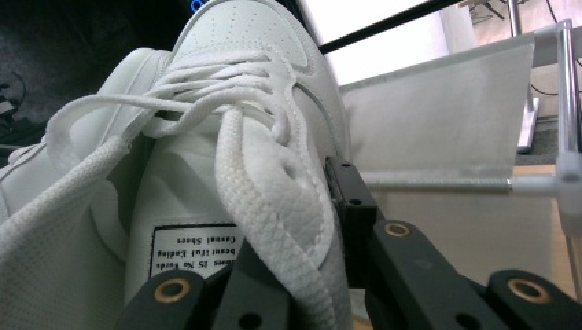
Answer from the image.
The spot at (77, 61) appears at a camera distance of 46in.
From the lens, the spot at (309, 213) is about 3in away.
The spot at (187, 120) lies at roughly 4in from the camera.
The estimated depth of the spot at (180, 197) from the camera is 4in.
Of the spot at (328, 33) and the spot at (161, 179), the one farther from the camera is the spot at (328, 33).
The distance from the spot at (161, 179) to the spot at (77, 61) is 55in.
